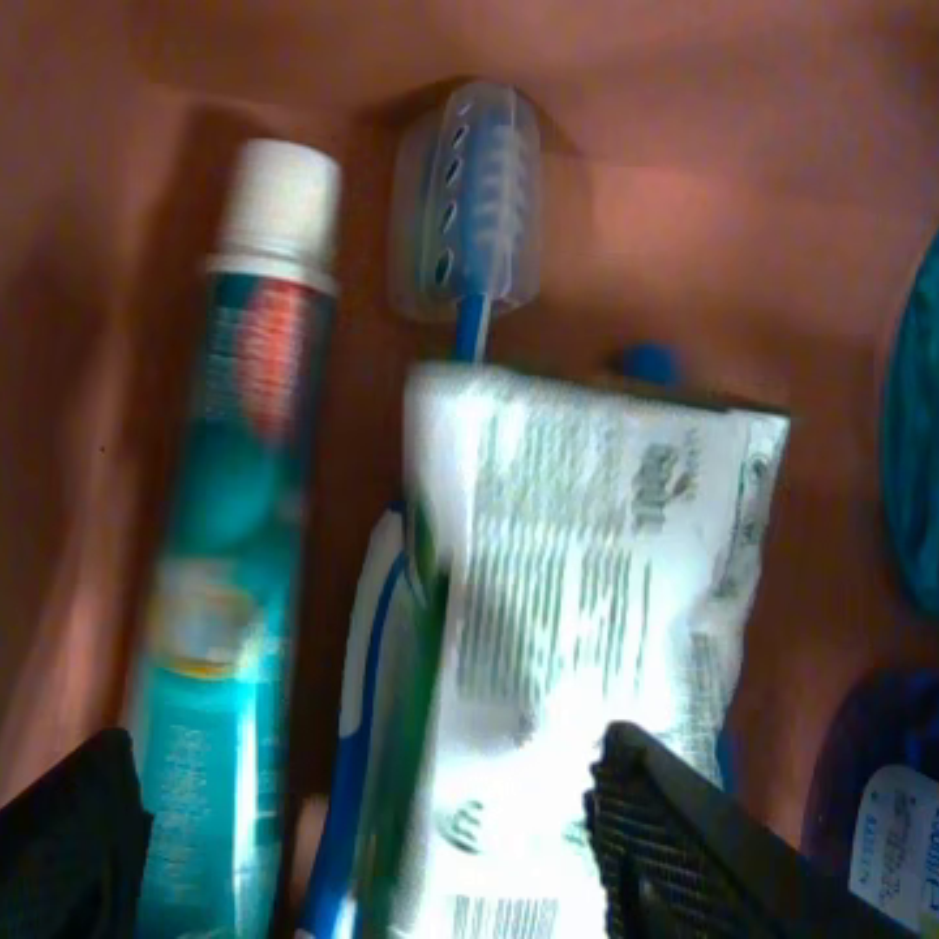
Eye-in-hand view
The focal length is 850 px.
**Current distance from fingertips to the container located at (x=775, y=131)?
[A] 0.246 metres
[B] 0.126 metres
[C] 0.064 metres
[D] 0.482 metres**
[B] 0.126 metres

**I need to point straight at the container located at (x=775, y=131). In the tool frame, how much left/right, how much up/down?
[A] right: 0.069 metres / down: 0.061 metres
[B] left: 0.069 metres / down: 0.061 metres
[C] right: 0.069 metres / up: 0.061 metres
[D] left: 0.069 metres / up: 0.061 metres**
[C] right: 0.069 metres / up: 0.061 metres

